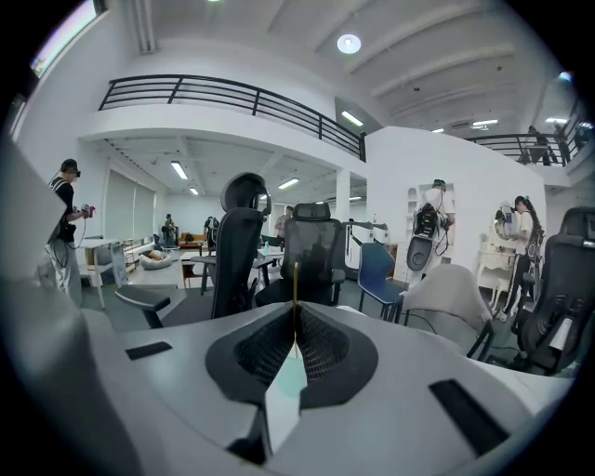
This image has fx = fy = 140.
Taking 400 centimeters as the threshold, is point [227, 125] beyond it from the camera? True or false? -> False
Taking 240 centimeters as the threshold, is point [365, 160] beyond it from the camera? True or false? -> True
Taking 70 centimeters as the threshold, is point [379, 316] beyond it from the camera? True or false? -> True
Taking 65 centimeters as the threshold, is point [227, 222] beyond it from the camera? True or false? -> False
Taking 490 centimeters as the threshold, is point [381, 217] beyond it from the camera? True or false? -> False
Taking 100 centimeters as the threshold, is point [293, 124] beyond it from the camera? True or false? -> True
